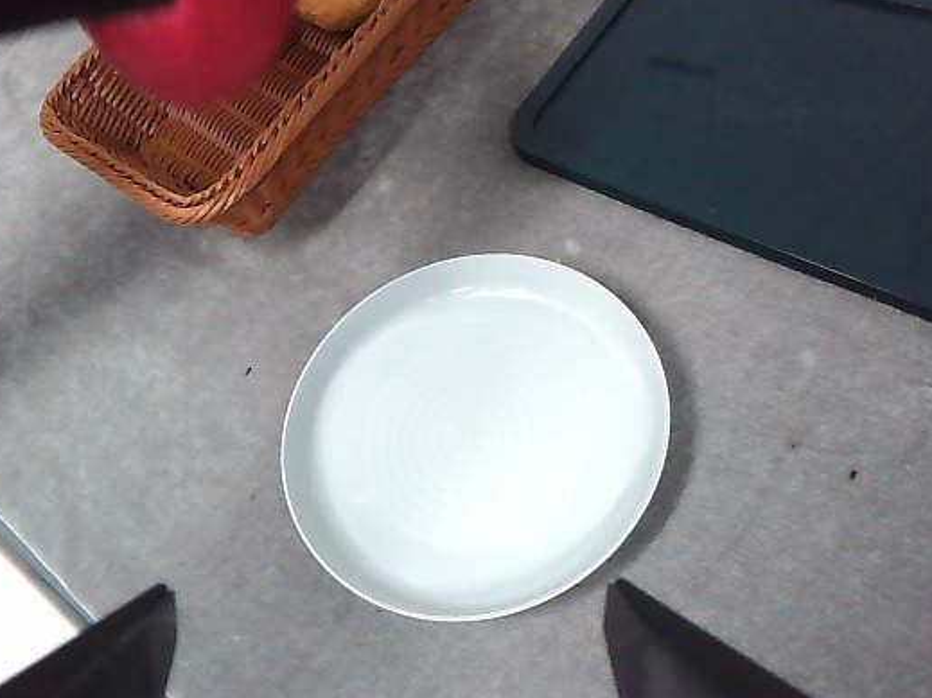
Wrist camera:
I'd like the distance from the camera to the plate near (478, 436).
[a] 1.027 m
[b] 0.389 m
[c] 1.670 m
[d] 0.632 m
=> b
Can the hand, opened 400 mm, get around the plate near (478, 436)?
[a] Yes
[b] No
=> a
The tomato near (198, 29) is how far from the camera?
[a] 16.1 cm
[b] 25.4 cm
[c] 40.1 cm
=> b
